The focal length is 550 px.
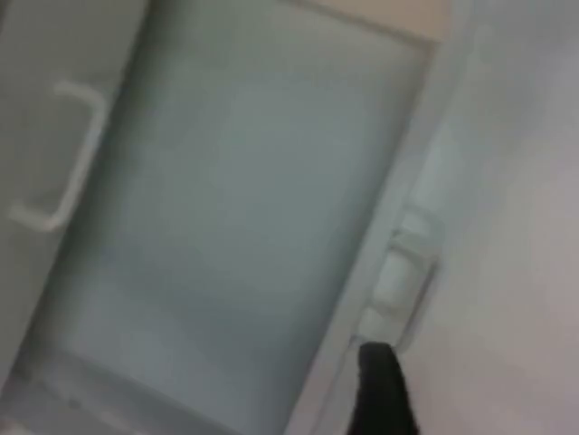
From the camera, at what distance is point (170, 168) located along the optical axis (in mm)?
381

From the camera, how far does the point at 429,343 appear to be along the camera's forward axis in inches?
12.70

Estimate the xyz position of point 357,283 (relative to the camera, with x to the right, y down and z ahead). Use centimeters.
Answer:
(4.0, 3.4, 33.9)

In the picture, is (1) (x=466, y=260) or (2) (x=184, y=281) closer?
(1) (x=466, y=260)

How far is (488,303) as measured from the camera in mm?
316

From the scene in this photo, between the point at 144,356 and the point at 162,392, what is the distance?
2.7cm

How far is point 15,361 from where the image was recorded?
306 mm

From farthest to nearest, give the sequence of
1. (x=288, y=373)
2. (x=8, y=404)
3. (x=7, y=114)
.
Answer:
(x=288, y=373), (x=8, y=404), (x=7, y=114)

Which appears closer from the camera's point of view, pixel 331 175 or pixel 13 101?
pixel 13 101

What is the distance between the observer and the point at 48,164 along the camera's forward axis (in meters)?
0.269

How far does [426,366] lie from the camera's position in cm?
32.1

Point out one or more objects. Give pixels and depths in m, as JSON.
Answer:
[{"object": "white handle", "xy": [83, 161], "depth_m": 0.272}]

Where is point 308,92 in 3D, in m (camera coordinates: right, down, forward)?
(0.010, -0.088, 0.362)

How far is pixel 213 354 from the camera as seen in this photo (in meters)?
0.362

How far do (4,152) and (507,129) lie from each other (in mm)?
263

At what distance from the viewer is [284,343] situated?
0.349 meters

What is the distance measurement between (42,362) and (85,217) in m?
0.091

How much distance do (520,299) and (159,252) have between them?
0.230 metres
